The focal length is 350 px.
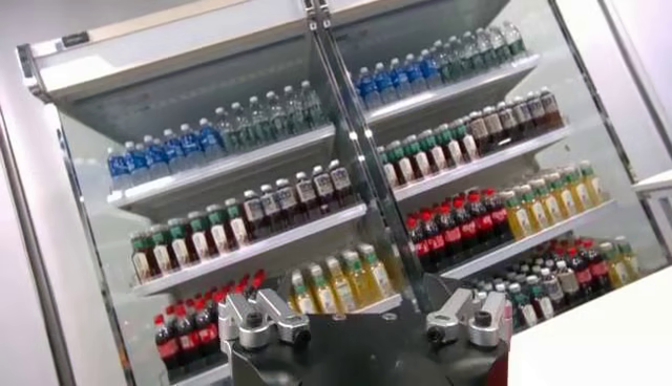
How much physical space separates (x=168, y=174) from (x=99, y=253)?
36.4cm

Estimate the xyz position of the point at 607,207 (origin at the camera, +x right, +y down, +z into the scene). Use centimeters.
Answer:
(108.9, 3.4, 137.8)

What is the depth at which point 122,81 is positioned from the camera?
1203 millimetres

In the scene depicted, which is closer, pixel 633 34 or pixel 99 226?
pixel 99 226

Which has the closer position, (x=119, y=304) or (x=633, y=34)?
(x=119, y=304)

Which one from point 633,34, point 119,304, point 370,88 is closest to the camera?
point 119,304

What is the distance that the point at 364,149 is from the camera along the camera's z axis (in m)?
1.253

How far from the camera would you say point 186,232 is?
128.9 cm

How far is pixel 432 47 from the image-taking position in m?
1.555

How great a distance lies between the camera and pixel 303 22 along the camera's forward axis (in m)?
1.258

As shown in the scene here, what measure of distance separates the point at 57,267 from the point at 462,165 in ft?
6.613

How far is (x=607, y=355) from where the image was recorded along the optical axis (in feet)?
1.306

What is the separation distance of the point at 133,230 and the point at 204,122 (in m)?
0.506

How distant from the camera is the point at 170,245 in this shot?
49.66 inches

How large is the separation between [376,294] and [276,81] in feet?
3.200

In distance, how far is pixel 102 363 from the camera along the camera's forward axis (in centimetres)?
169.5

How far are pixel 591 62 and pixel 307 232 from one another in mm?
2197

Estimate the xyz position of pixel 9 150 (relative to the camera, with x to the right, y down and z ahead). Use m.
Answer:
(-1.654, -0.244, 1.741)

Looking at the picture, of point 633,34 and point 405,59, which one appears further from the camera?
point 633,34

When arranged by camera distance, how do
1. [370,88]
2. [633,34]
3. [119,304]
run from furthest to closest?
[633,34], [370,88], [119,304]

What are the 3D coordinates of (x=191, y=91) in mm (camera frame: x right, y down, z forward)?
(-581, -429, 1384)

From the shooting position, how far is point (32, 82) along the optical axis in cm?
109.2

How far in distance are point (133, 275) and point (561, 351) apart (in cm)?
129.1
